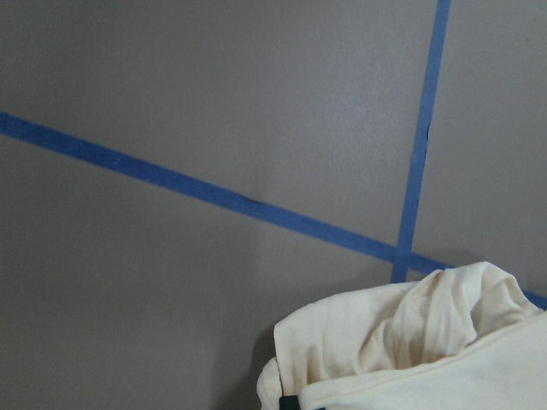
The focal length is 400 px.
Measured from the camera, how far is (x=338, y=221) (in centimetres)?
22.1

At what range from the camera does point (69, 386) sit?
0.585 ft

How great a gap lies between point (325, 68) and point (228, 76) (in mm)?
60

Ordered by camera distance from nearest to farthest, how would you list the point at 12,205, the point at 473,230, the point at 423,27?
the point at 12,205 < the point at 473,230 < the point at 423,27

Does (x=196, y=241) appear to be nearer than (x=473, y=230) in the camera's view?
Yes

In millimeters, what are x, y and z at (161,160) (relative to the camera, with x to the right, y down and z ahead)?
(-58, -24, 205)

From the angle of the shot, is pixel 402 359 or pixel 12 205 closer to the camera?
pixel 12 205

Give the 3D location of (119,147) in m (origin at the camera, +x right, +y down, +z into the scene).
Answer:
(-0.078, -0.030, 0.201)

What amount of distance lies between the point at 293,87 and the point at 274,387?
0.527 ft

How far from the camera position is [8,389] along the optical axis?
17.0 centimetres

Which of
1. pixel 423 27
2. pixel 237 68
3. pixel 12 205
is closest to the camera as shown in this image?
pixel 12 205

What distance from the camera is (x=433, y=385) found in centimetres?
20.7

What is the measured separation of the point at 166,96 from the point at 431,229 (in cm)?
17.0

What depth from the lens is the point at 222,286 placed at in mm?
203

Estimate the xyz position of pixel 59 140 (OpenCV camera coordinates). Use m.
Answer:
(-0.105, -0.033, 0.194)

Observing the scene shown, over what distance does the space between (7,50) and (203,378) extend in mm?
188

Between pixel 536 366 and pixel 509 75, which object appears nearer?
pixel 536 366

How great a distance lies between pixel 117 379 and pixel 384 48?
24.2cm

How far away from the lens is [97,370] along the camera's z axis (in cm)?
18.3

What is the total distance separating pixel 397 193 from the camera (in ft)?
0.770

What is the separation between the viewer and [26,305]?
0.177 meters

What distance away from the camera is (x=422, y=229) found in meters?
0.236

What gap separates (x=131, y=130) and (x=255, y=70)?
0.077m
